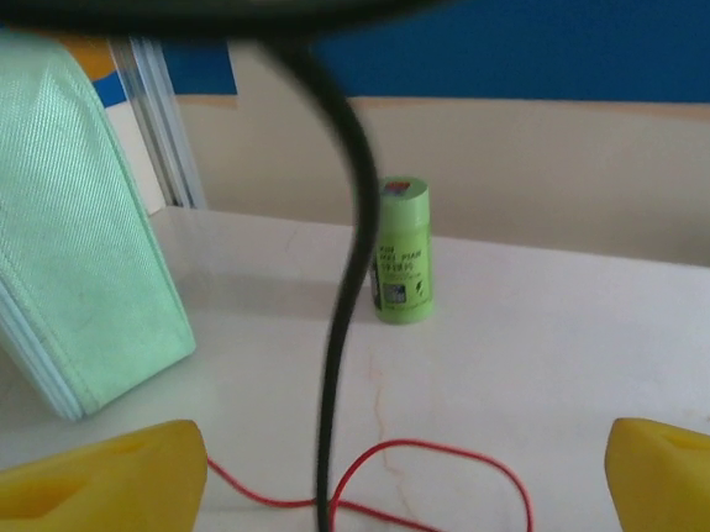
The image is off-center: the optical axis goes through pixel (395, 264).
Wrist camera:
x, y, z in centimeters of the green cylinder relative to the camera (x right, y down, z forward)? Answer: (0.4, 0.9, 36.5)
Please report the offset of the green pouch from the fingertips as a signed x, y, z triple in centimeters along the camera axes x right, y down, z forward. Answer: (-18.1, -0.1, 19.4)
